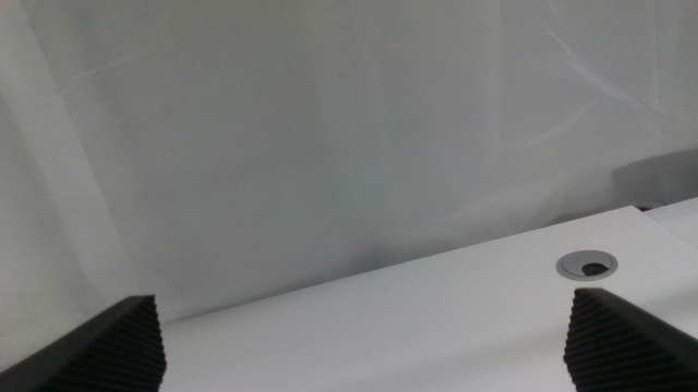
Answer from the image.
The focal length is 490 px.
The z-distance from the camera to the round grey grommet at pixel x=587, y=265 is 50.3 cm.
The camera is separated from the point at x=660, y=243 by 50.8 cm.
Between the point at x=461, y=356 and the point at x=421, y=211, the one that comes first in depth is the point at x=461, y=356.
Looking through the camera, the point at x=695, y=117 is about 63.1 cm away.
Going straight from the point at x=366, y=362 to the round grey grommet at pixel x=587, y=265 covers 24.6 cm.
